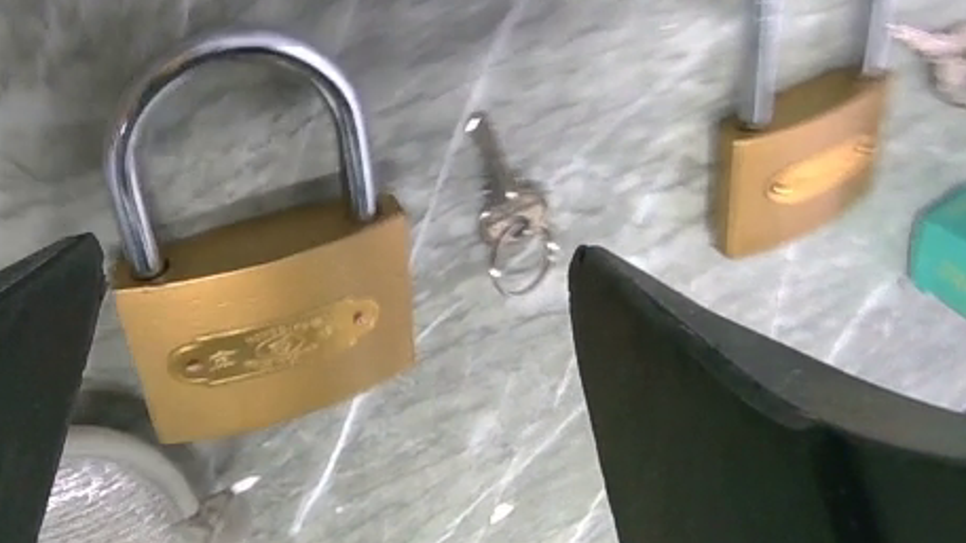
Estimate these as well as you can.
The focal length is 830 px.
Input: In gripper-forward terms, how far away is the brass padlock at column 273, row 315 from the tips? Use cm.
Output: 1.0 cm
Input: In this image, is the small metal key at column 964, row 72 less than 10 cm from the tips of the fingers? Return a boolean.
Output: False
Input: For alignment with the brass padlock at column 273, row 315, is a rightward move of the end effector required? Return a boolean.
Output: False
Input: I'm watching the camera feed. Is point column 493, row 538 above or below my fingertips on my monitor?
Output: Below
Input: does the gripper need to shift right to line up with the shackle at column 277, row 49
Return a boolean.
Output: False
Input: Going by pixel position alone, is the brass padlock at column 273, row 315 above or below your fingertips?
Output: Below
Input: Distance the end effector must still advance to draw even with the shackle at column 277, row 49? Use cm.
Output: 4.7 cm
